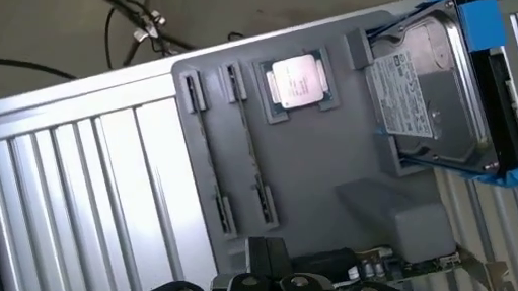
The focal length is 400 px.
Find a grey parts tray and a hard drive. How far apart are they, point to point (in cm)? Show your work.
Grey parts tray: pixel (272, 167), depth ≈ 35.3 cm
Hard drive: pixel (423, 84), depth ≈ 25.5 cm
Difference across the image ≈ 11.2 cm
Depth difference = 35.3 - 25.5 = 9.8 cm
Total distance = √(difference across the image² + depth difference²) = √(11.2² + 9.8²) = 14.9 cm
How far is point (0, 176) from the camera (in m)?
0.360
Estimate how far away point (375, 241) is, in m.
0.348
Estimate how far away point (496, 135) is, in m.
0.208
